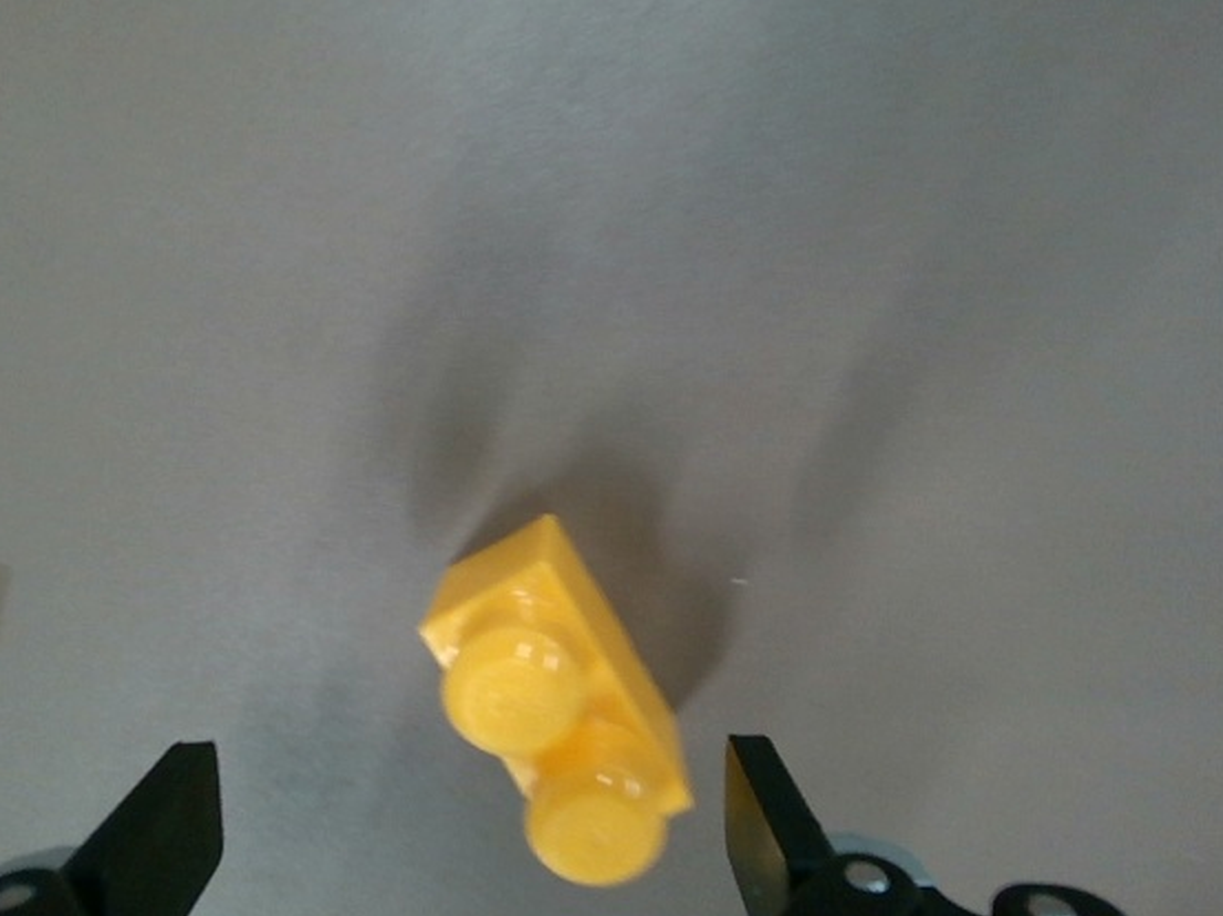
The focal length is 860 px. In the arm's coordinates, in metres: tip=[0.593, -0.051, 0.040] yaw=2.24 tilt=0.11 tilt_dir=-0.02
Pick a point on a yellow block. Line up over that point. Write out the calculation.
Yellow block: at (556, 724)
Where the gripper would land: (477, 756)
Gap right in the picture ≈ 0.016 m
Gap up in the picture ≈ 0.007 m
Picture right, in the arm's axes = (cos(yaw), sin(yaw)) = (cos(2.24), sin(2.24)) = (-0.620, 0.784)
Picture up, in the arm's axes = (-sin(yaw), cos(yaw)) = (-0.784, -0.620)
Move = gap right * picture right + gap up * picture up = 0.016 * (-0.620, 0.784) + 0.007 * (-0.784, -0.620) = (-0.015, 0.008) m
New position = tip + move = (0.593, -0.051) + (-0.015, 0.008) = (0.578, -0.043) m
Distance to move = sqrt((-0.015)^2 + 0.008^2) = 0.017 m
Lined up to begin with (within 0.02 m)? 0.017 < 0.02, so yes
